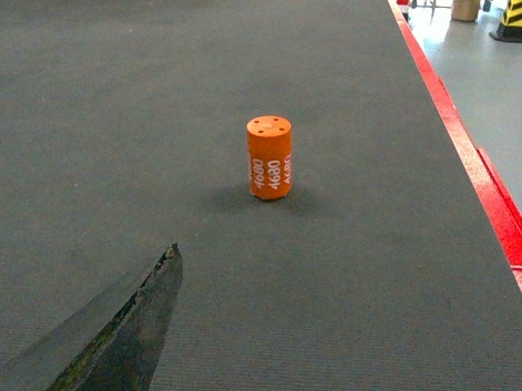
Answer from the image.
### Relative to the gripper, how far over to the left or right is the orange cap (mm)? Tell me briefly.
Roughly 58 millimeters left for the orange cap.

